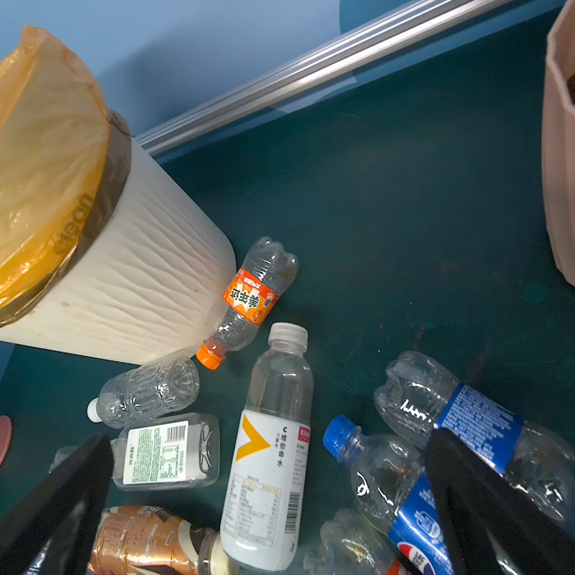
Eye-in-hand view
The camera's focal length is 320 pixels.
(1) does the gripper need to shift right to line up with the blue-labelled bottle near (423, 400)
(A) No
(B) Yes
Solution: (B) Yes
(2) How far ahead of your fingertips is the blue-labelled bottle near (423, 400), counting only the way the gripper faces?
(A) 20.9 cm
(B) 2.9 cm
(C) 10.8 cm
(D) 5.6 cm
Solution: (C) 10.8 cm
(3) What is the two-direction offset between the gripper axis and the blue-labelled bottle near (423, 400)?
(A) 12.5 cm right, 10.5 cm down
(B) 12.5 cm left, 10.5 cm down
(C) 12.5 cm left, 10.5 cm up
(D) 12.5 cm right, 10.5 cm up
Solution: (A) 12.5 cm right, 10.5 cm down
